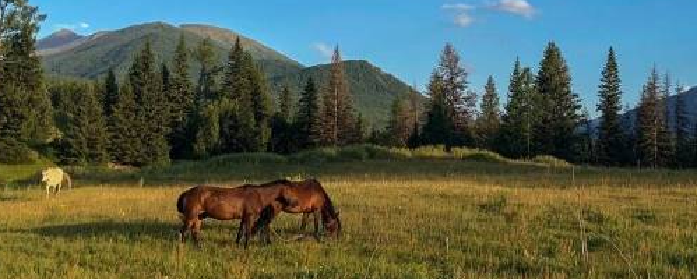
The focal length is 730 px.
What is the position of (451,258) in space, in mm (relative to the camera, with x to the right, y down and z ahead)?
(1598, 1841, 11210)

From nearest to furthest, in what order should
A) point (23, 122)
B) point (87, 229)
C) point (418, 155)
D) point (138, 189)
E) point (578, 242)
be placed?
point (578, 242) < point (87, 229) < point (138, 189) < point (418, 155) < point (23, 122)

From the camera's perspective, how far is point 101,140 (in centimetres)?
7833

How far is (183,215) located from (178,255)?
168 centimetres

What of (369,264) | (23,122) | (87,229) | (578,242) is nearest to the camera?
(369,264)

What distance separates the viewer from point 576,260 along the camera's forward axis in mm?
10913

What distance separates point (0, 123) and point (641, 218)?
71.9 metres

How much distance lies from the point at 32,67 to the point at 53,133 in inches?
287

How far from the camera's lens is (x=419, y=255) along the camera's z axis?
11.4 meters

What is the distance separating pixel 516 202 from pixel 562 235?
562 cm

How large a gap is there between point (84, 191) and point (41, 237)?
15.0 m

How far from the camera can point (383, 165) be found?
1760 inches

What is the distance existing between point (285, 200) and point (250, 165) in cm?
3471

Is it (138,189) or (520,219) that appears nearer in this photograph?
(520,219)

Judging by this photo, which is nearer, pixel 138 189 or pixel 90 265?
pixel 90 265

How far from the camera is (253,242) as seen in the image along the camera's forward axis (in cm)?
1313

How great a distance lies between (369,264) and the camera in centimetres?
1058

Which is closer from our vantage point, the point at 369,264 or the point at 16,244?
the point at 369,264

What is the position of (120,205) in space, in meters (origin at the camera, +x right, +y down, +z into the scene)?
(-6.25, 1.83, 20.86)

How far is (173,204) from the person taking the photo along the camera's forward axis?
68.7 feet

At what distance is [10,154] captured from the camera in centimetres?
7306

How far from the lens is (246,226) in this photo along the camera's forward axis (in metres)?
12.9

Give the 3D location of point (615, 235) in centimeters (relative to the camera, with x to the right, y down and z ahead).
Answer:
(501, 180, 1340)
